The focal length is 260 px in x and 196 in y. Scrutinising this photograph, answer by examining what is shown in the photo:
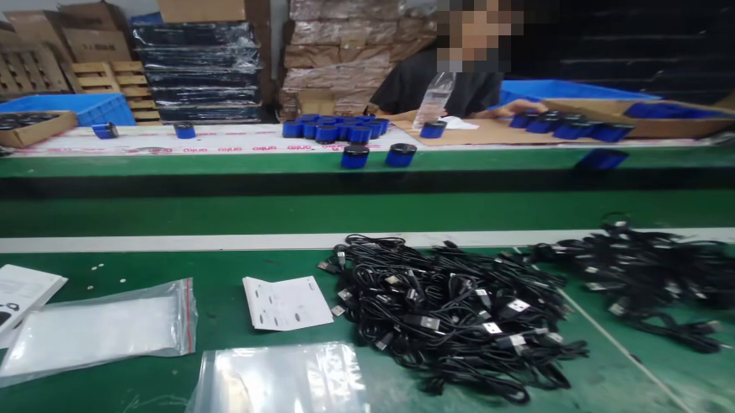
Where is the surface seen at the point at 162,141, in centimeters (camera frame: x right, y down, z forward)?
(-58.7, -26.8, 65.9)

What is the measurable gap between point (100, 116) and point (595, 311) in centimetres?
162.8

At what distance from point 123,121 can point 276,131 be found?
3.377 ft

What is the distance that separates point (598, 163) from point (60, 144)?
141.4 cm

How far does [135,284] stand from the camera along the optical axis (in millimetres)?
251

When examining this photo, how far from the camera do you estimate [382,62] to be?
3019 millimetres

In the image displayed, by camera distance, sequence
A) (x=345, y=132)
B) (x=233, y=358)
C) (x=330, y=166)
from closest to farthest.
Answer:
(x=233, y=358) → (x=330, y=166) → (x=345, y=132)

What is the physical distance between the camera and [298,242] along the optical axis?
1.263 feet

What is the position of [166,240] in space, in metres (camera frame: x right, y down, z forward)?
(-0.301, 0.065, 0.329)

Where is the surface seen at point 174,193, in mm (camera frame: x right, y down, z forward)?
(-448, -53, 531)

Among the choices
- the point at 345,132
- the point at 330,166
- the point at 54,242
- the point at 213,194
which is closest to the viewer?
the point at 54,242

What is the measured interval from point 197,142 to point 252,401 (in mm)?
807

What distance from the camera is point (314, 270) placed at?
343 mm

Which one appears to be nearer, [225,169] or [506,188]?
[225,169]

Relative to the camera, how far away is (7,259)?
22.3cm

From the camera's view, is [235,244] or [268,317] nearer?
[268,317]

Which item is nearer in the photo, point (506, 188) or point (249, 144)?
point (249, 144)

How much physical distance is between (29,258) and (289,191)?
516 mm

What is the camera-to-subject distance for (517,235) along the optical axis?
502 mm

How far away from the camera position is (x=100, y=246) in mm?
281

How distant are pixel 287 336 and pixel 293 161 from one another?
1.810 feet

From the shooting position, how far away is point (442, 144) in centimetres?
88.4

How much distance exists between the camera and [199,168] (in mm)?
568
